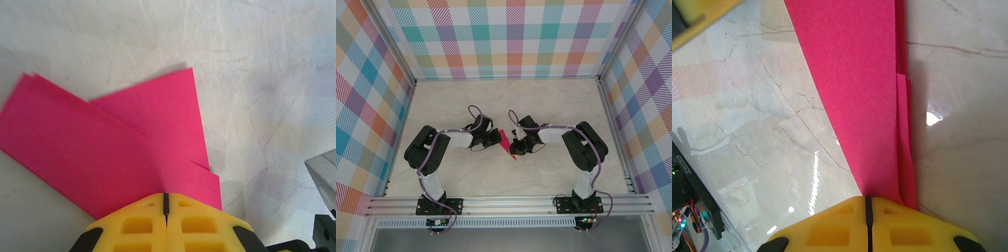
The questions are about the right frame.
offset from gripper axis to the strip at <850, 71> (cm; count right and up as positive): [-1, +5]
